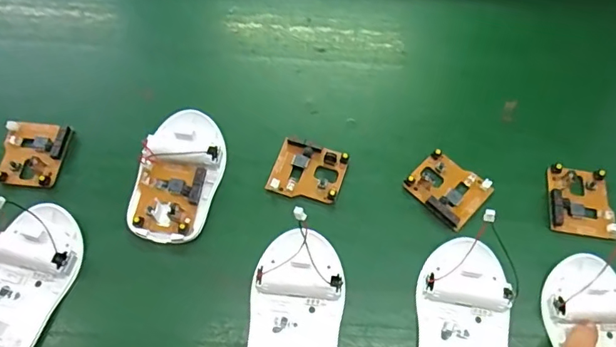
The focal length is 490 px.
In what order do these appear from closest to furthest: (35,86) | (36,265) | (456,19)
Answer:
(36,265) < (35,86) < (456,19)

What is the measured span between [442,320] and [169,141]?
0.719 feet

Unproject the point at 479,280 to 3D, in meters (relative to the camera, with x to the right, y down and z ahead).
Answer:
(0.108, 0.068, 0.309)

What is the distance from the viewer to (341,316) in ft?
1.019

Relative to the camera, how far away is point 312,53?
1.333 feet

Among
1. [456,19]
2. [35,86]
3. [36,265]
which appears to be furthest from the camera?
[456,19]

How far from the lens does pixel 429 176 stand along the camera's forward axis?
0.352 meters

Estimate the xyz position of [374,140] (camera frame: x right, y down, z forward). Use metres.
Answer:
(0.050, -0.025, 0.368)

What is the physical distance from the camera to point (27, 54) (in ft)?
1.292

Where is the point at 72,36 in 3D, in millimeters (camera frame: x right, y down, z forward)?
(-195, -113, 404)

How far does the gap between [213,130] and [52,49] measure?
0.517ft

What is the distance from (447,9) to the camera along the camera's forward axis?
16.97 inches

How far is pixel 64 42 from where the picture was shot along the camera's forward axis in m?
0.402

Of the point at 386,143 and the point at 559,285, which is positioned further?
the point at 386,143

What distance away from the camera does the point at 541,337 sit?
31.1 centimetres

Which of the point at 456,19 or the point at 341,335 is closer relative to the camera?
the point at 341,335

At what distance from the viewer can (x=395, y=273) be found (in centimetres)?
32.6

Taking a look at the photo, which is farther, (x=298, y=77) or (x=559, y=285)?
(x=298, y=77)

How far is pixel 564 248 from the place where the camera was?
33.4 centimetres

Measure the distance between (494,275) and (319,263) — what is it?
0.114 meters

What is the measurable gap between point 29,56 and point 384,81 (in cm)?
28.6

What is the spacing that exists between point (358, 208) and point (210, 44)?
18.4 centimetres

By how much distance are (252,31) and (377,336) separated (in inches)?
10.23
